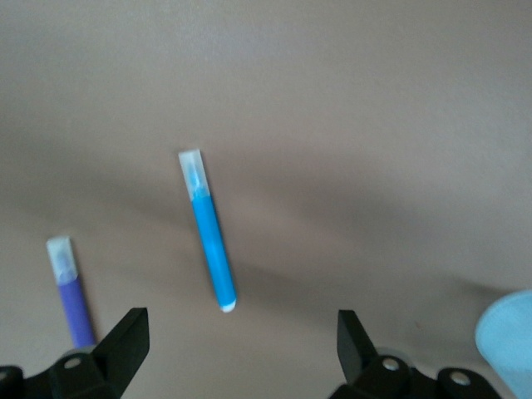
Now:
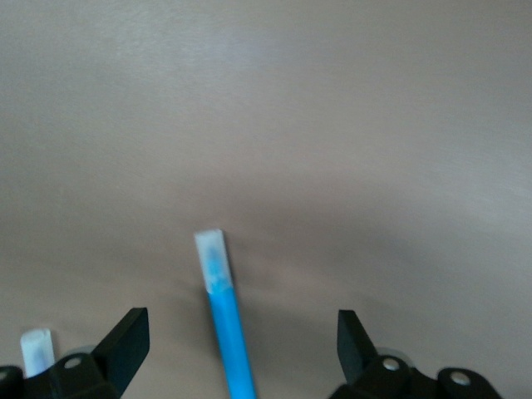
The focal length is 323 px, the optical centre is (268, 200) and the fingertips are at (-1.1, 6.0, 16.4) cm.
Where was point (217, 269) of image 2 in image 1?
[197, 180]
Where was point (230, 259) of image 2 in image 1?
[208, 173]
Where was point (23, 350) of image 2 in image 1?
[49, 251]
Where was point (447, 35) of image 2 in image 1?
out of view
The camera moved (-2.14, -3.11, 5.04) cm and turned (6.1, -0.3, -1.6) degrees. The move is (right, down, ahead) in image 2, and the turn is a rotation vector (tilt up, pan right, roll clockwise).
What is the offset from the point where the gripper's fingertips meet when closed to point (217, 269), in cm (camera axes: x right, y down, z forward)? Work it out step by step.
In image 1: (197, 180)
Lens distortion: small
Corrected for the turn = (197, 180) rotated by (-6.1, 0.3, 1.6) degrees = (199, 212)
Parallax in y = 212 - 269 = -57 px
Pixels from centre = 212 - 200 = 12 px
Depth = (focal length · move down - pixels from centre · move ahead) / parallax = (323 · (-3.11) - 12 · 5.04) / (-57) = (-1004.53 - 60.48) / (-57) = -1065.01 / (-57) = 18.7 cm
Right of the camera = (x - centre x) · depth / focal length = (217 - 268) · 18.7 / 323 = -3.0 cm
Down from the camera = (y - centre y) · depth / focal length = (269 - 200) · 18.7 / 323 = 4.0 cm
Offset = (right, down, depth) - fingertips = (-3.0, 4.0, 18.7) - (-1.1, 6.0, 16.4) = (-1.9, -2.0, 2.3) cm
Would the fingertips close on that exact spot? no
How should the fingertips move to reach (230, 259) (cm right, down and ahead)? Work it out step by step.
In image 1: (208, 173)
Lens distortion: small
Corrected for the turn = (208, 173) rotated by (-6.1, 0.3, 1.6) degrees = (210, 206)
Parallax in y = 206 - 259 = -53 px
Pixels from centre = 206 - 200 = 6 px
Depth = (focal length · move down - pixels from centre · move ahead) / parallax = (323 · (-3.11) - 6 · 5.04) / (-53) = (-1004.53 - 30.24) / (-53) = -1034.77 / (-53) = 19.5 cm
Right of the camera = (x - centre x) · depth / focal length = (230 - 268) · 19.5 / 323 = -2.3 cm
Down from the camera = (y - centre y) · depth / focal length = (259 - 200) · 19.5 / 323 = 3.6 cm
Offset = (right, down, depth) - fingertips = (-2.3, 3.6, 19.5) - (-1.1, 6.0, 16.4) = (-1.2, -2.4, 3.1) cm
Would the fingertips close on that exact spot? no
